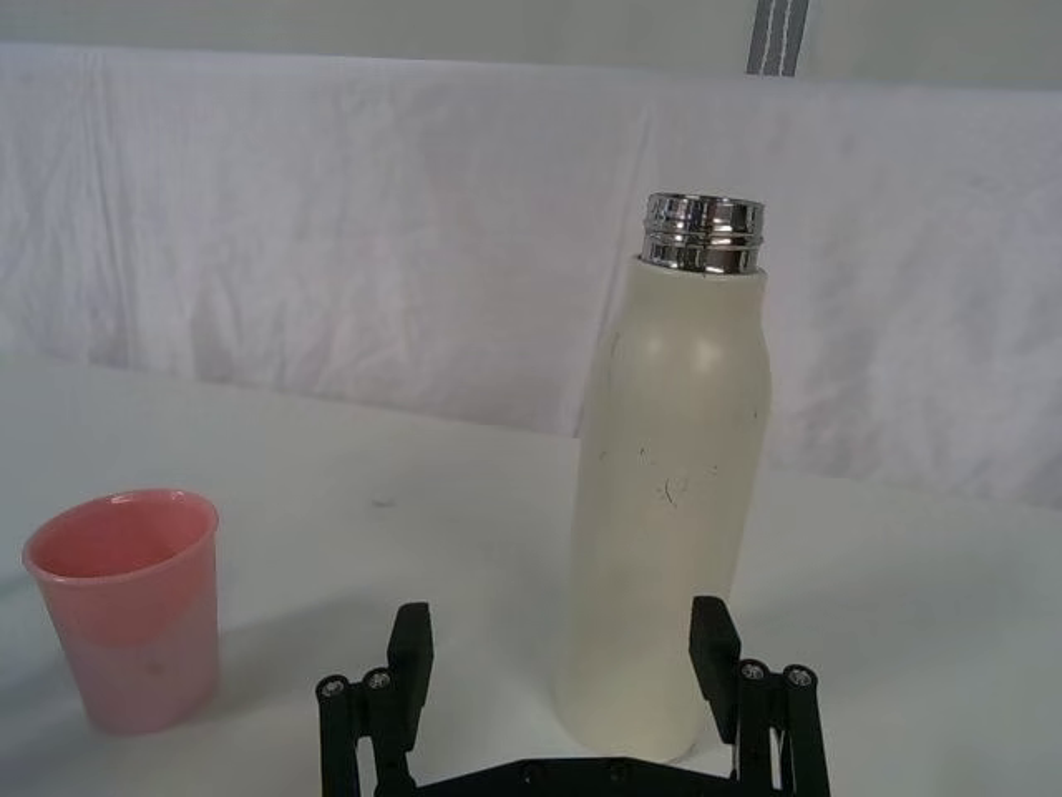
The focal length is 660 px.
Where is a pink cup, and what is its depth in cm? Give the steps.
Location: (141, 651)
Endpoints: (119, 494), (122, 733)
Size in pixels = √((122 − 119)² + (733 − 494)²) = 239 px
True size ≈ 9.9 cm
Depth = focal length × true size ÷ size in pixels = 660 × 9.9 ÷ 239 = 27.3 cm
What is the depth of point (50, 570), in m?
0.251
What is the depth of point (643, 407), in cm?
21.8
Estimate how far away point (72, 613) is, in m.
0.241
